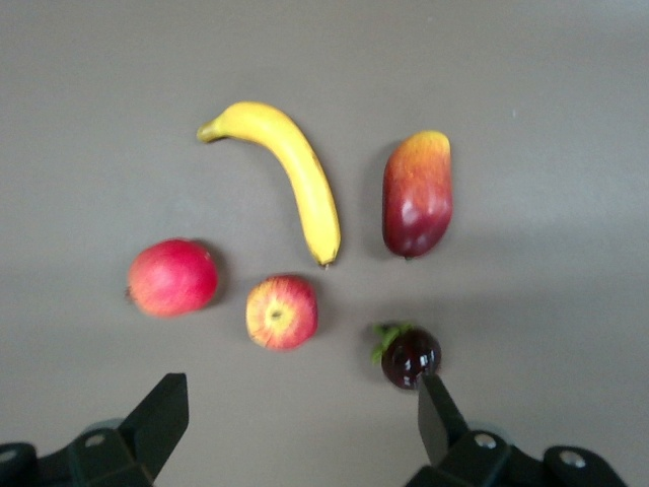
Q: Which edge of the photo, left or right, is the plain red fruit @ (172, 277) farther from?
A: right
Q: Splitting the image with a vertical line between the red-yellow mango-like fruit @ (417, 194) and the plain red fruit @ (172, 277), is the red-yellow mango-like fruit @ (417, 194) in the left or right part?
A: right
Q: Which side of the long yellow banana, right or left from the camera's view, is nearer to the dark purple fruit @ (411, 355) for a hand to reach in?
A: right
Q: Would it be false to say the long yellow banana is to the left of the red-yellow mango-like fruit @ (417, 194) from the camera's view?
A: no
